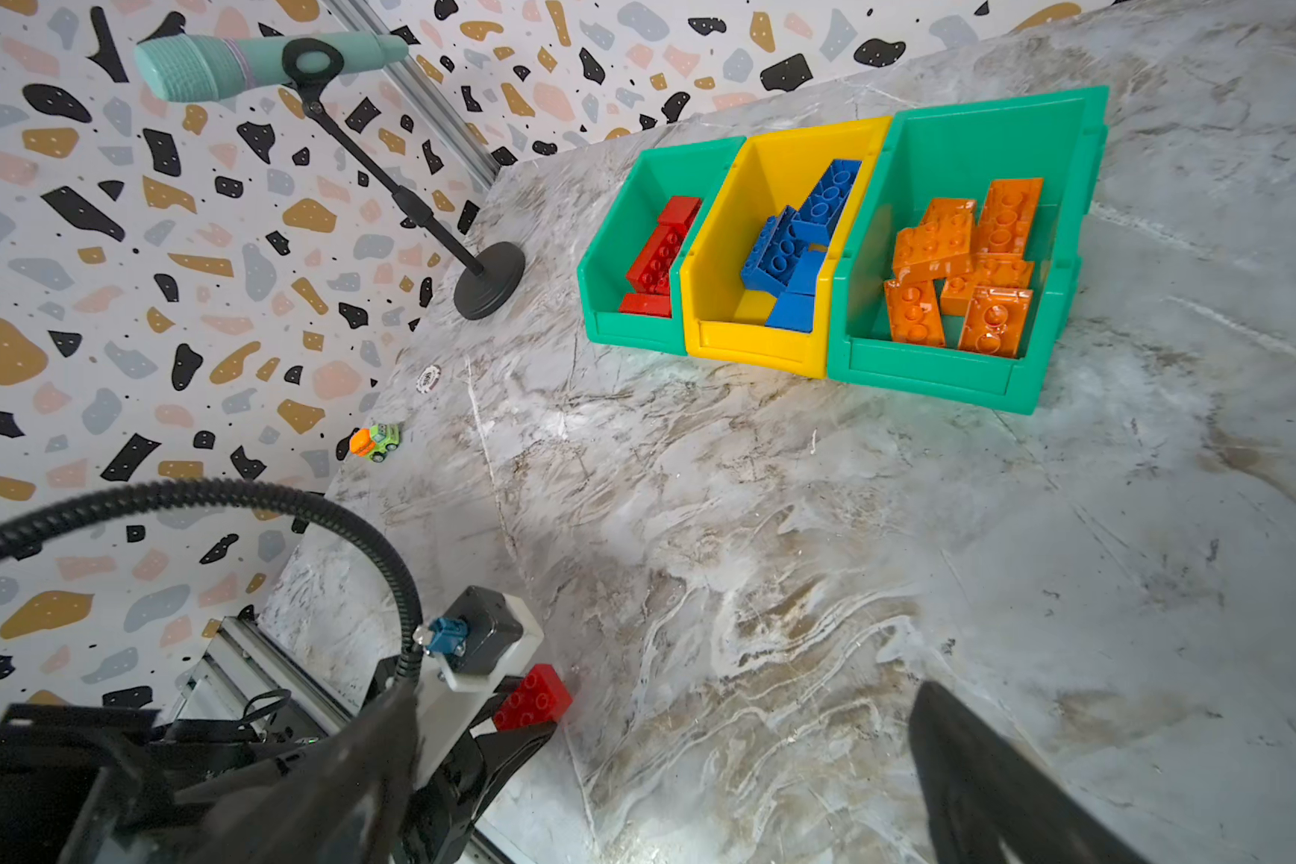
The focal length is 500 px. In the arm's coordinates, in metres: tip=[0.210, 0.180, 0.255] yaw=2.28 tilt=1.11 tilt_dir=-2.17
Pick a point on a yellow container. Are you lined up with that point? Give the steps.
Yellow container: at (782, 160)
Spot straight below the gripper: (871, 756)
Error right in the picture ≈ 0.024 m, after correcting for the viewing angle (in raw pixels, the point is left of the landing spot)
Error up in the picture ≈ 0.401 m
Picture right, in the arm's axes = (cos(yaw), sin(yaw)) = (cos(2.28), sin(2.28)) = (-0.651, 0.759)
Picture up, in the arm's axes = (-sin(yaw), cos(yaw)) = (-0.759, -0.651)
Move = error right × picture right + error up × picture up = 0.024 × (-0.651, 0.759) + 0.401 × (-0.759, -0.651) = (-0.320, -0.243) m
New position = tip + move = (0.210, 0.180) + (-0.320, -0.243) = (-0.110, -0.063) m
Length of the move = √((-0.320)² + (-0.243)²) = 0.402 m
Lined up (within 0.02 m)? 0.402 ≥ 0.02, so no
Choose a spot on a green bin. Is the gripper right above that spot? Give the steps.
Green bin: at (951, 148)
Spot straight below the gripper: (871, 756)
Error right in the picture ≈ 0.136 m
Error up in the picture ≈ 0.338 m
Picture right, in the arm's axes = (cos(yaw), sin(yaw)) = (cos(2.28), sin(2.28)) = (-0.651, 0.759)
Picture up, in the arm's axes = (-sin(yaw), cos(yaw)) = (-0.759, -0.651)
Move = error right × picture right + error up × picture up = 0.136 × (-0.651, 0.759) + 0.338 × (-0.759, -0.651) = (-0.345, -0.117) m
New position = tip + move = (0.210, 0.180) + (-0.345, -0.117) = (-0.135, 0.063) m
Length of the move = √((-0.345)² + (-0.117)²) = 0.364 m
Lined up (within 0.02 m)? 0.364 ≥ 0.02, so no
